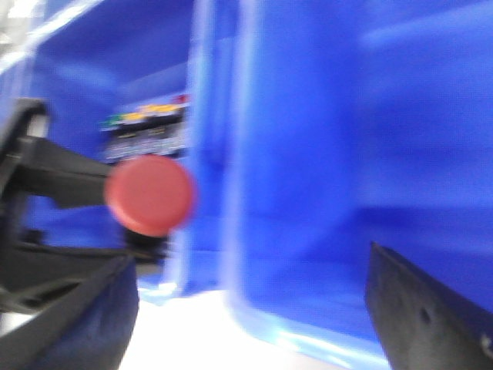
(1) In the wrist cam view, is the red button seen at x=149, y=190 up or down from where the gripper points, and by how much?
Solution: You need 5 millimetres up.
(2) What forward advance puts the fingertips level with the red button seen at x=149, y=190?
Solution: 58 millimetres forward.
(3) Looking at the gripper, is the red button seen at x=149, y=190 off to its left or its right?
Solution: For the red button seen at x=149, y=190, it's left.
